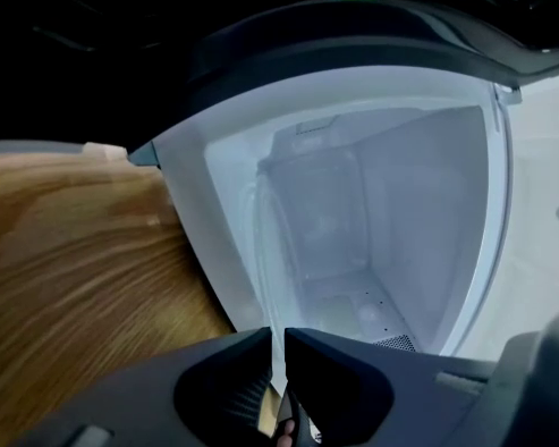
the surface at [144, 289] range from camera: 8 cm
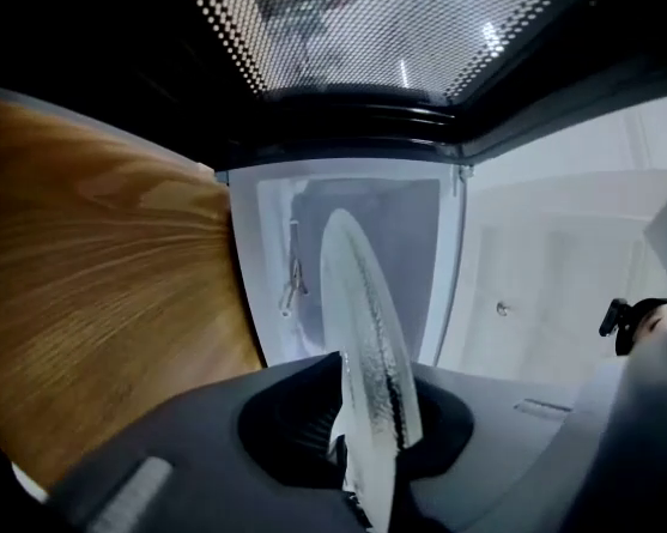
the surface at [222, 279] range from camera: 18 cm
